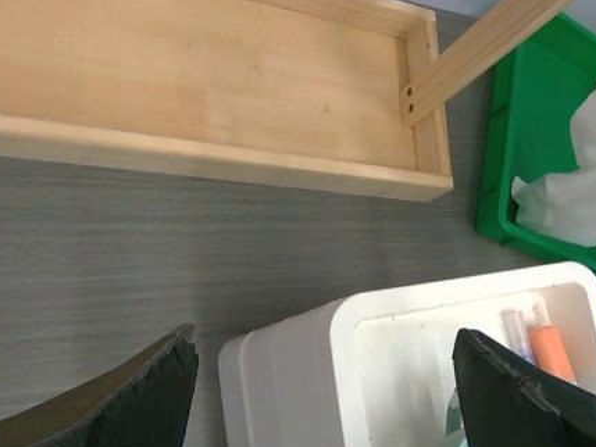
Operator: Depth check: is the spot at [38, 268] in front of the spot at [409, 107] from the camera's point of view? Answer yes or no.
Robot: Yes.
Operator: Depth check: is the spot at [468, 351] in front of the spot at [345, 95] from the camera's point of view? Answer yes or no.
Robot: Yes.
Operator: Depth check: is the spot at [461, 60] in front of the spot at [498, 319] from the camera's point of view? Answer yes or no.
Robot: No.
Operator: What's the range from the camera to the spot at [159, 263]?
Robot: 0.530 m.
